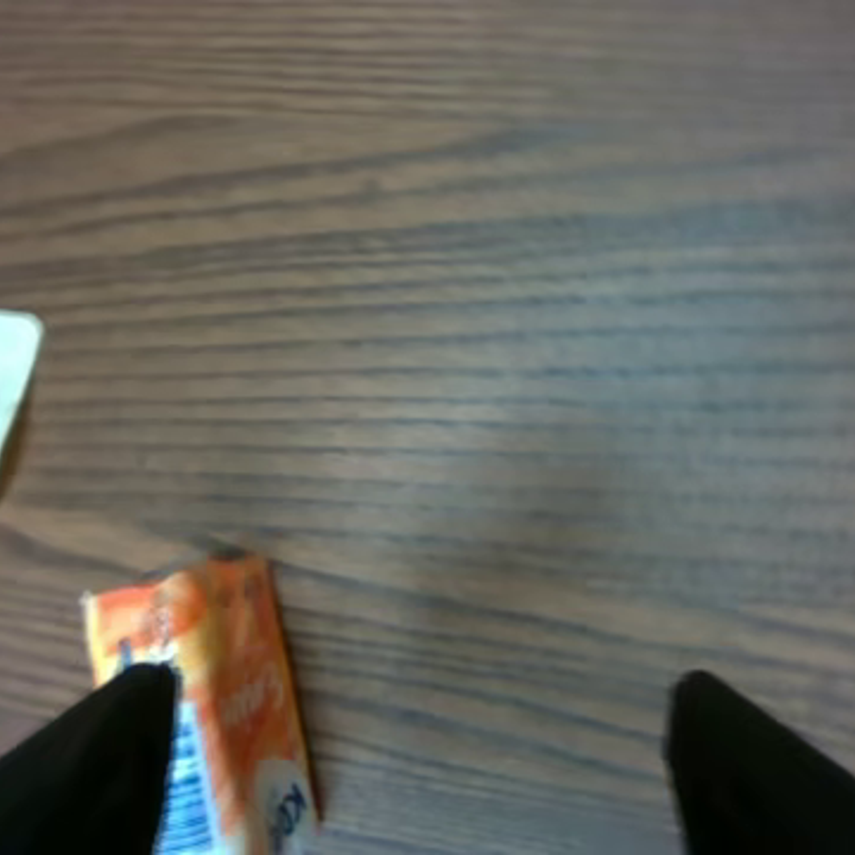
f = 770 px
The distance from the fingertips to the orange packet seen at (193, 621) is eighty-four millimetres.
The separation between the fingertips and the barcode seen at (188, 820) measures ninety-two millimetres.
